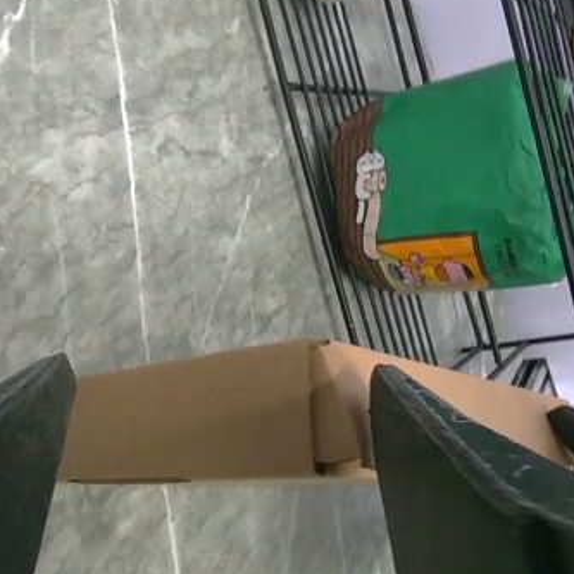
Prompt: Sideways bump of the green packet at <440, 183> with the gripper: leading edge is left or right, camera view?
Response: right

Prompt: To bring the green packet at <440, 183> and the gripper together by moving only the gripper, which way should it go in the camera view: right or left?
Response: right

